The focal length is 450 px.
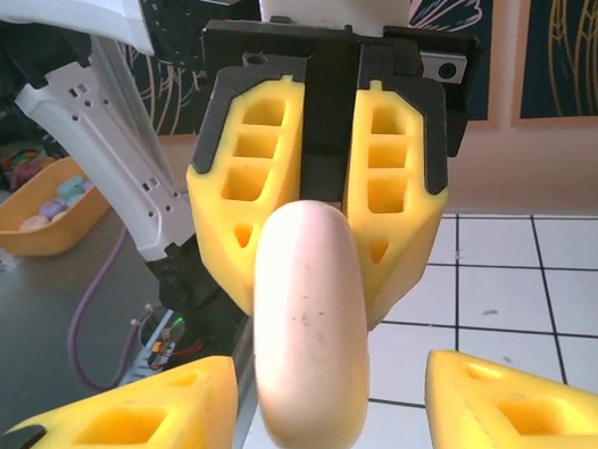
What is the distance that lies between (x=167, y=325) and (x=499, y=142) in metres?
0.530

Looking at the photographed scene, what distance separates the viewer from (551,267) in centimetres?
53.6

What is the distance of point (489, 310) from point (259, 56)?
459 millimetres

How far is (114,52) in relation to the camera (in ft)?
1.372

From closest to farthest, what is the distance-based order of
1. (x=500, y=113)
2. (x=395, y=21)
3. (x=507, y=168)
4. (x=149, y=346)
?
(x=395, y=21), (x=149, y=346), (x=500, y=113), (x=507, y=168)

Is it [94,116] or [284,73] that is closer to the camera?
[284,73]

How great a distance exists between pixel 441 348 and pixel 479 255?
157mm

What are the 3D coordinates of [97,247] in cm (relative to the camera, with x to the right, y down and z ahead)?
(-33.5, 3.7, 76.1)

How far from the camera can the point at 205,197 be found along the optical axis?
112 millimetres

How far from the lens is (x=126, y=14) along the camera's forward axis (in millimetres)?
279

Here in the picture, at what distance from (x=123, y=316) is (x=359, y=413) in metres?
0.598

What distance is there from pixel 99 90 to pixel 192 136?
0.386 metres

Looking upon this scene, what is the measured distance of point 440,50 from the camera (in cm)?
15.1

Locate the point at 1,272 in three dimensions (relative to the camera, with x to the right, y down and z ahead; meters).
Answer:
(-0.491, 0.078, 0.761)

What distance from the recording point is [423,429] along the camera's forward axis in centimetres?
41.7

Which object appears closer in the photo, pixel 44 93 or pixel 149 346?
pixel 44 93

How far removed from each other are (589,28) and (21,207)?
93.7 centimetres

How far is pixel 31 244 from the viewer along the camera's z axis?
747 mm

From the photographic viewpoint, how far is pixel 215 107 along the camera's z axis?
0.125 metres

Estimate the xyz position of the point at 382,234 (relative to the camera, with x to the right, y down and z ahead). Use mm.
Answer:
(20, 2, 109)

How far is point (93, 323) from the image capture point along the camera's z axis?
62.3cm

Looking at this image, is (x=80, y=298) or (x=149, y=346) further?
(x=80, y=298)

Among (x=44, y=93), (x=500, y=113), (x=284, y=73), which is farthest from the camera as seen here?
(x=500, y=113)
